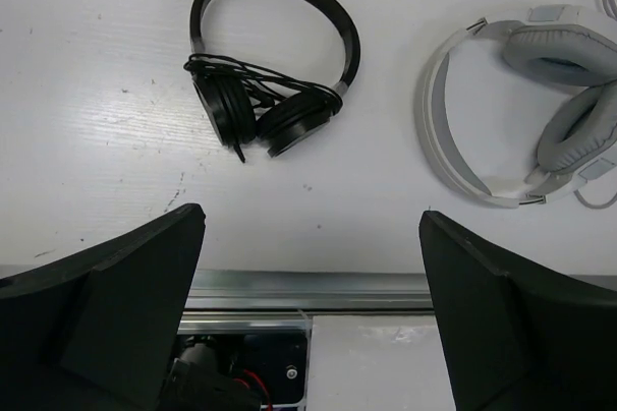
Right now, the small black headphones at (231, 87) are 19.8 cm from the gripper tips.
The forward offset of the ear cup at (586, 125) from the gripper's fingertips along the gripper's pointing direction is 18.6 cm.
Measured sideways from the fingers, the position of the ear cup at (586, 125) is 24.7 cm to the right.
